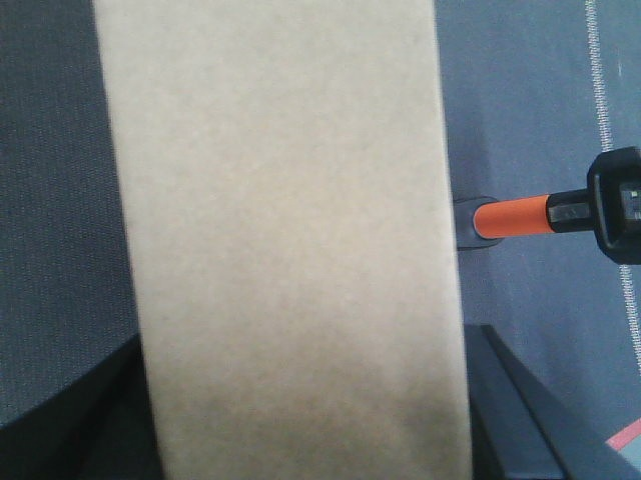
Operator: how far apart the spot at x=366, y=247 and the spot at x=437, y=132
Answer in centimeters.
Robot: Around 2.0 cm
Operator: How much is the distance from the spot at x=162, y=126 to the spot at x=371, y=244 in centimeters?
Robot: Around 3.4 cm
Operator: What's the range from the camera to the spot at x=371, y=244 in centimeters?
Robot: Around 7.1 cm
